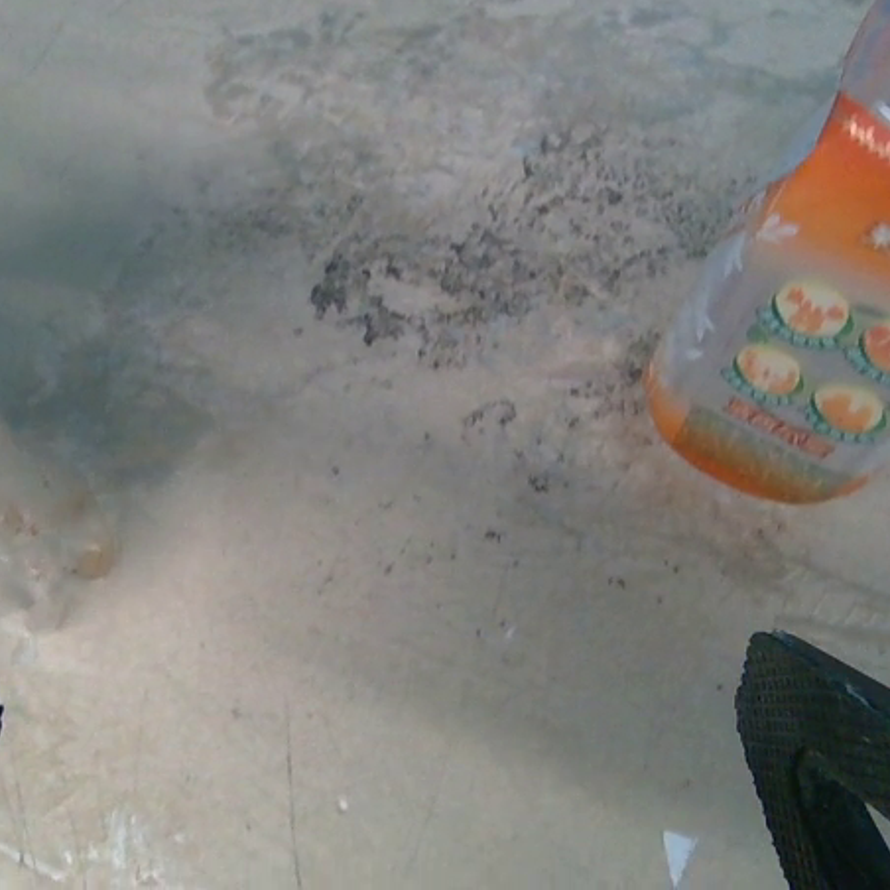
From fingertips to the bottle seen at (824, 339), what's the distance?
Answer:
It's 6.0in.
